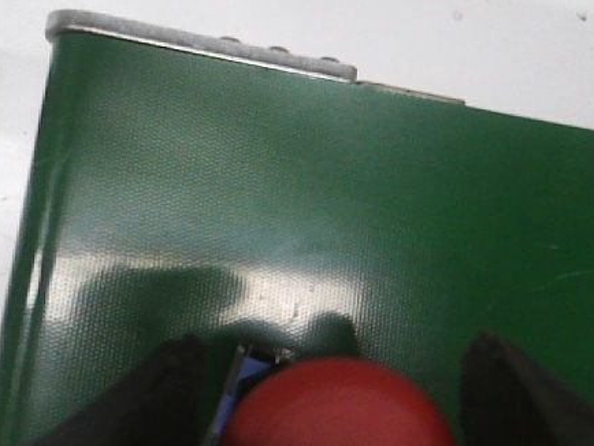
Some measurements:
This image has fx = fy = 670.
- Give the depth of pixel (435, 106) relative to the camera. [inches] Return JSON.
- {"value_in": 7.3}
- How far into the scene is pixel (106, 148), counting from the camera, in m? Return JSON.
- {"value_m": 0.171}
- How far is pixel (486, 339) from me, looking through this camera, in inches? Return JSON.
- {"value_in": 4.7}
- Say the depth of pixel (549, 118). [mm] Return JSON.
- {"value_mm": 267}
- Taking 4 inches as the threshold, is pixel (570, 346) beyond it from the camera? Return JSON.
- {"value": true}
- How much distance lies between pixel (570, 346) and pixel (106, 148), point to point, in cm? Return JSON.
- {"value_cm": 13.5}
